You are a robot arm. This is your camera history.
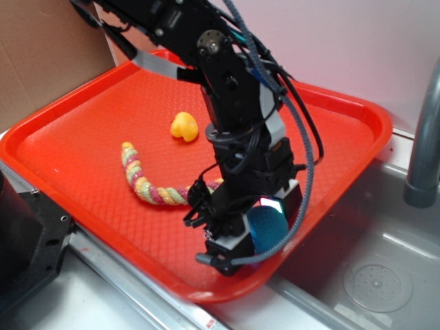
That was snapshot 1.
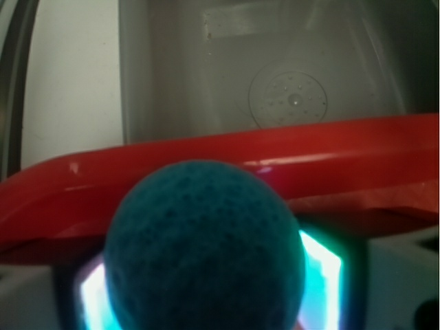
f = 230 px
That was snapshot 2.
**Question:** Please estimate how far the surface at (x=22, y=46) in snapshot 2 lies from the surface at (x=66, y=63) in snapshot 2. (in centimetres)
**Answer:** 2.6

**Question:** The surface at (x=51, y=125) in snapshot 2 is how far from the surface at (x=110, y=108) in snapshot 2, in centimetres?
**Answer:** 2.2

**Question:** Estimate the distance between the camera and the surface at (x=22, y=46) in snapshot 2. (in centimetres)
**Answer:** 8.5

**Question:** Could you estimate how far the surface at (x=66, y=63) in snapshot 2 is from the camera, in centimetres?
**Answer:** 8.2

